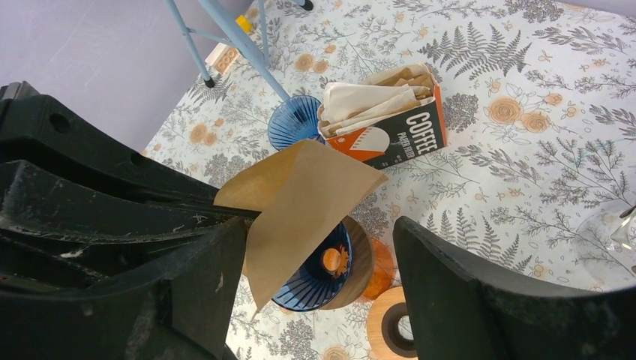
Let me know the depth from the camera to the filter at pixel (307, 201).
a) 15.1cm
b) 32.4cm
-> a)
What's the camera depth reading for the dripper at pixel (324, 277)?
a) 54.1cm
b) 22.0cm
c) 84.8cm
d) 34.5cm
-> d)
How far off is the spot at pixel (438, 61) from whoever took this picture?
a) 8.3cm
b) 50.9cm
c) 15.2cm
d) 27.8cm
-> b)
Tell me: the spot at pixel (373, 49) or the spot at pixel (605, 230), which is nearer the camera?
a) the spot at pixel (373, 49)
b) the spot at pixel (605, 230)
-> b)
